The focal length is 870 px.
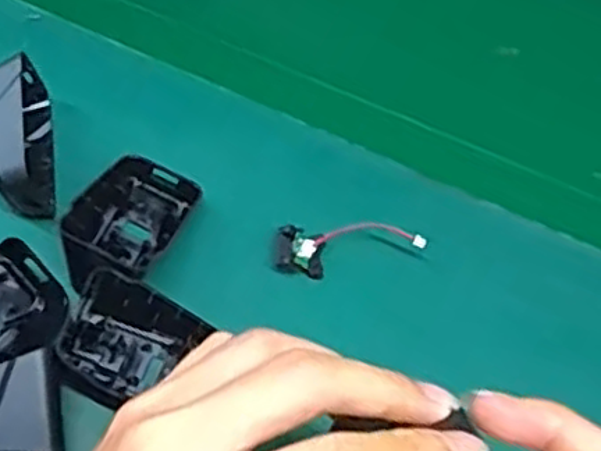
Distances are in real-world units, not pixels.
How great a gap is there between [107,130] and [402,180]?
151 mm

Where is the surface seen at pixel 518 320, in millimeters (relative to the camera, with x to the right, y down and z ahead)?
(96, 42, 410)

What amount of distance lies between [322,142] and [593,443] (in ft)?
0.687

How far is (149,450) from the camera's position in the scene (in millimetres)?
240

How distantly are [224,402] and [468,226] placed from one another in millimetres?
214

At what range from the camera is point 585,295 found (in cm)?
41.8

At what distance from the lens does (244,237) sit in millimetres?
415

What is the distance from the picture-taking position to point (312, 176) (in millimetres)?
436

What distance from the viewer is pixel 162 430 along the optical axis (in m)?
0.241

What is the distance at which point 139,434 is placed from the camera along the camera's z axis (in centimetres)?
24.4

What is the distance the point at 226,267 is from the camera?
1.329ft

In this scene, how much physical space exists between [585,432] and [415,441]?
0.232 ft

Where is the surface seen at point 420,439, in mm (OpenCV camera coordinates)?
(31, 58, 244)

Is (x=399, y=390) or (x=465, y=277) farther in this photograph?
(x=465, y=277)

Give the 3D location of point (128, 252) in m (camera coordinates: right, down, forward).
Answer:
(-0.079, 0.012, 0.387)

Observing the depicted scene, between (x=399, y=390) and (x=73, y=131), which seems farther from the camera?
(x=73, y=131)

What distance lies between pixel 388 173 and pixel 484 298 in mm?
78

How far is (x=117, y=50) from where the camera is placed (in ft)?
1.495

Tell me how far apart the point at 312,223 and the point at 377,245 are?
33 mm

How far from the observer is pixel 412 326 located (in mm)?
404
